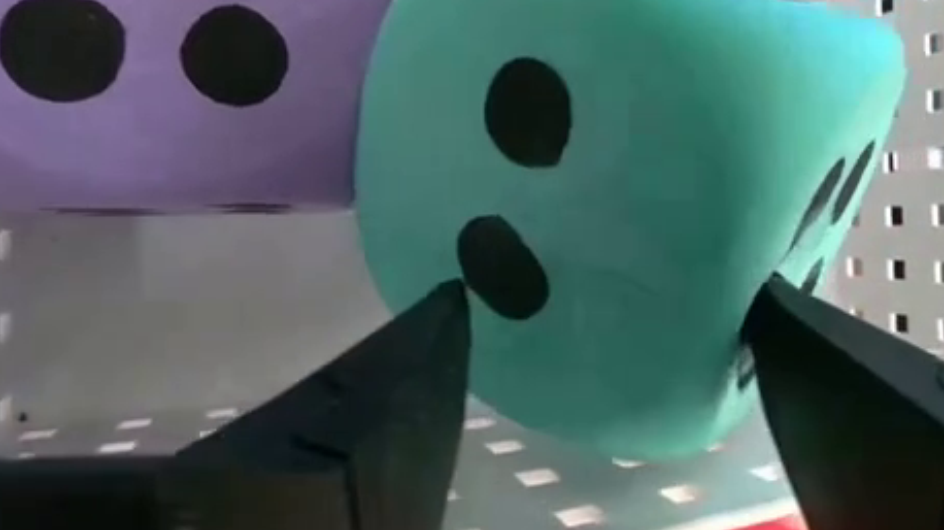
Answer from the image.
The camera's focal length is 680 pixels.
Which half of the photo would you search to find the soft teal foam die at (623,219), right or left? -> right
Which side should I shove the soft teal foam die at (623,219) from, left or right, so it slides out of the frame across the more distant side edge? -> right
